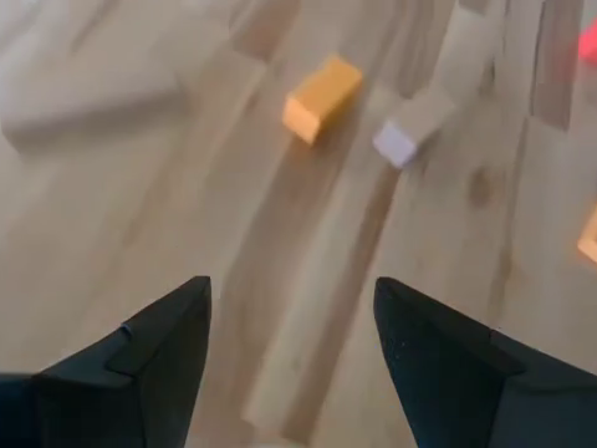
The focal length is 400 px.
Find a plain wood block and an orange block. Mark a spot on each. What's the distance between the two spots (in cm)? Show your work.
Plain wood block: at (417, 122), depth ≈ 29.7 cm
Orange block: at (322, 98), depth ≈ 29.1 cm
Offset in the image plane ≈ 7.3 cm
Depth offset = 29.7 - 29.1 = 0.6 cm
Total distance = sqrt(offset in the image plane^2 + depth offset^2) = sqrt(7.3^2 + 0.6^2) = 7.3 cm
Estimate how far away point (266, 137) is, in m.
0.31
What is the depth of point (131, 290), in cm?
24.9
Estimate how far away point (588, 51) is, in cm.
39.4
